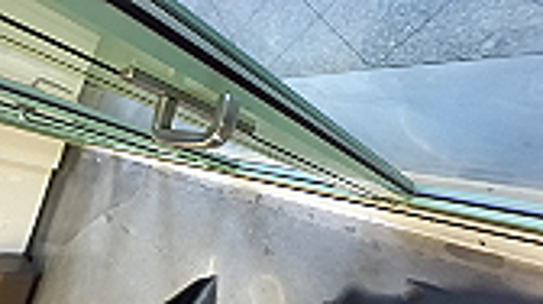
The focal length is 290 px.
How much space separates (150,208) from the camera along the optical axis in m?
2.144

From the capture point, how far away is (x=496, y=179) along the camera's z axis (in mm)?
974

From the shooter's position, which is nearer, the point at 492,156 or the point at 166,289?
the point at 492,156

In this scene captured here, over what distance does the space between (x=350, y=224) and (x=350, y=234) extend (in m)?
0.039

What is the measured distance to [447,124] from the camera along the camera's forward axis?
3.652 ft

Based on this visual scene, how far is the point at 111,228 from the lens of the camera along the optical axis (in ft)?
7.870

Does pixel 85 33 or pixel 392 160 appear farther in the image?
pixel 392 160

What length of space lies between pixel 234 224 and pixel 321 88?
0.868 m

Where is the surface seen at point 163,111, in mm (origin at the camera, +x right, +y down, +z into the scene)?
(-123, -46, 333)

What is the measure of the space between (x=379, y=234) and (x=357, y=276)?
18.6cm

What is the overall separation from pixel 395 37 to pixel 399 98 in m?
0.321

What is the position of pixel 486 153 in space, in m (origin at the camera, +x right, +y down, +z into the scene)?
(0.746, 0.005, 1.012)

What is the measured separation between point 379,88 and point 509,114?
0.486 m

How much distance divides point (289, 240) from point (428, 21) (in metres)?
1.165

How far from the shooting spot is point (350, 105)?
4.579 ft

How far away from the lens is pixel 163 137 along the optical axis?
1.042ft

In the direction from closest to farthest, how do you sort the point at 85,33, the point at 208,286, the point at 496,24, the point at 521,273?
the point at 208,286, the point at 85,33, the point at 521,273, the point at 496,24

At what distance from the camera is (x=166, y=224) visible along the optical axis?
77.47 inches

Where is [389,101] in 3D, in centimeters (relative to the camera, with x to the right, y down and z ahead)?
(51.9, -22.0, 128.2)

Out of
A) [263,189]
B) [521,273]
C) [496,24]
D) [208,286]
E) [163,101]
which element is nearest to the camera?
[208,286]

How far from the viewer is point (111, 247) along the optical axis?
90.79 inches

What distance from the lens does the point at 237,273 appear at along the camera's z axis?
4.894 ft

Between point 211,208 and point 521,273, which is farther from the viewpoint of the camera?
point 211,208
